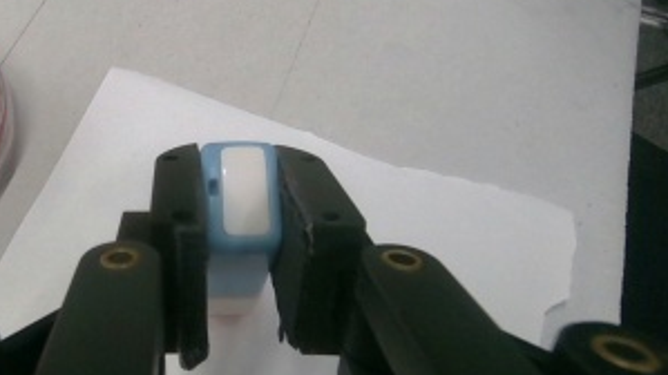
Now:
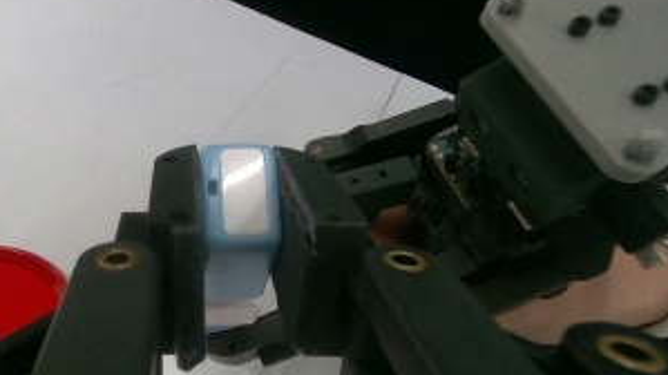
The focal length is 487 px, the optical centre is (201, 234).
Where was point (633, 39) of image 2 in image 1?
out of view
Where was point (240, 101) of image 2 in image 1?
out of view
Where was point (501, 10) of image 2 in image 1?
moved
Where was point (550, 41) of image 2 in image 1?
out of view
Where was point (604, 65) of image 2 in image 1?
out of view
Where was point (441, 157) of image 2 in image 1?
out of view
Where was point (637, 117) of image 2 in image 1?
out of view
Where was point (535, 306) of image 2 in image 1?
out of view
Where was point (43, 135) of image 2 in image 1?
out of view
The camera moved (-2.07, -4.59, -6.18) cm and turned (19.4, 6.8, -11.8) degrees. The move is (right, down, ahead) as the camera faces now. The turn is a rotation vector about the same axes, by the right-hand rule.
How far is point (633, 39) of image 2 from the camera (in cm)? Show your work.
Same point in image 1: out of view, so can't triangulate
Estimated depth ≈ 10.3 cm
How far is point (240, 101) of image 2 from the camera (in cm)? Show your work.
Same point in image 1: out of view, so can't triangulate
Estimated depth ≈ 36.1 cm
